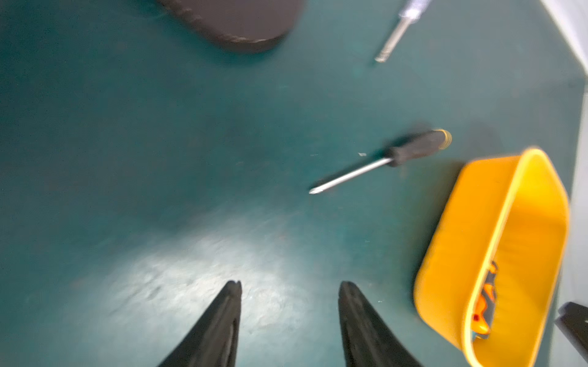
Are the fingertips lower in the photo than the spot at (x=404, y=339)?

No.

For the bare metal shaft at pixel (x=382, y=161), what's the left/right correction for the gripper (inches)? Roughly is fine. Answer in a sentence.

That's 4 inches right.

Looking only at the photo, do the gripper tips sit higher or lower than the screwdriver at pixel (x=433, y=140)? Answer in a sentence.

In the photo, the gripper tips appear lower than the screwdriver at pixel (x=433, y=140).

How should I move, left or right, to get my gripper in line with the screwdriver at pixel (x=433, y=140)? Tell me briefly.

Right, as far as I can tell.

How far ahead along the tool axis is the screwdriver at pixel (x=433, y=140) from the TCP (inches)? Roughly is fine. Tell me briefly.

7 inches more.

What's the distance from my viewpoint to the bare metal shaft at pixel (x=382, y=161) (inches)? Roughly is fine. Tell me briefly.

Roughly 9 inches from the viewpoint.

